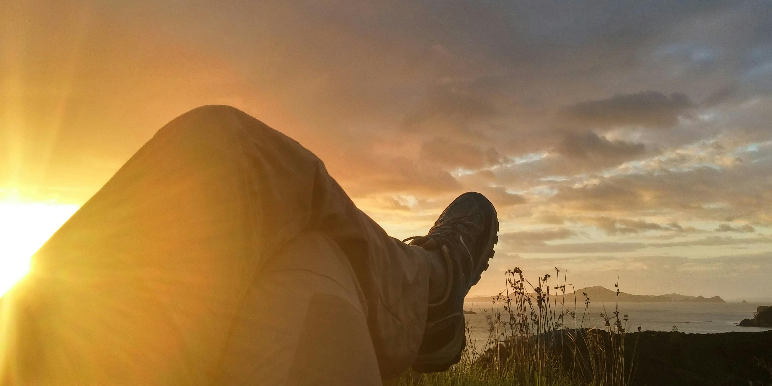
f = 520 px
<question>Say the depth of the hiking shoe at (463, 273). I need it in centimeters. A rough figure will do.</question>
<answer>Approximately 79 cm</answer>
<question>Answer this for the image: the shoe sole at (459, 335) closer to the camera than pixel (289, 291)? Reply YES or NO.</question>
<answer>NO</answer>
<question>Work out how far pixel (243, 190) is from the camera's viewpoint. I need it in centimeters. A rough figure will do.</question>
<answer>Approximately 41 cm</answer>
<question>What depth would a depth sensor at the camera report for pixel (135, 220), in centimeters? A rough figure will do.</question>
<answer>Approximately 40 cm</answer>
